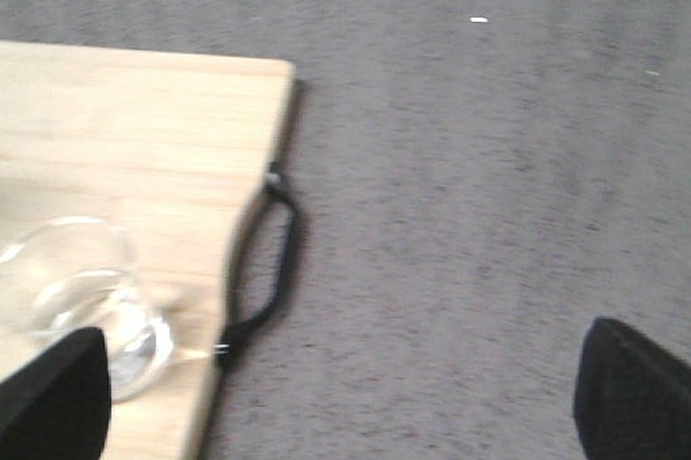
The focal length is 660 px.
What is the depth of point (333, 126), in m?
0.385
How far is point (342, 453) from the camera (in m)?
0.261
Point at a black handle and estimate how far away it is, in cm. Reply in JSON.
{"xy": [236, 333], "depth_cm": 28.2}
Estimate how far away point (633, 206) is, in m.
0.339
